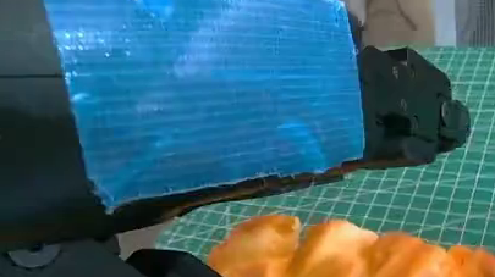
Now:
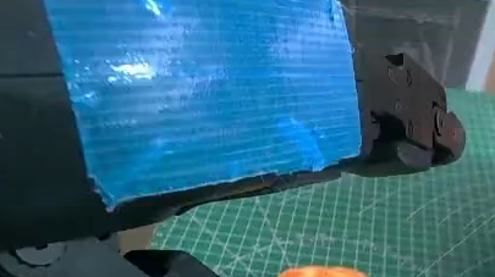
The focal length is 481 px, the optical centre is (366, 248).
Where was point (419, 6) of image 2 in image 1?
out of view
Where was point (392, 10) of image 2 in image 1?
out of view
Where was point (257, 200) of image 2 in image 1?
out of view
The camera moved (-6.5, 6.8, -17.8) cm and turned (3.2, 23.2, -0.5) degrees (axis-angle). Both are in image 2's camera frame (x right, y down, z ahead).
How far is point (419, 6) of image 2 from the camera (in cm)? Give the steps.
Same point in image 1: out of view, so can't triangulate
Depth ≈ 127.4 cm
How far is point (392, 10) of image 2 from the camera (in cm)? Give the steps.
Same point in image 1: out of view, so can't triangulate
Depth ≈ 129.1 cm
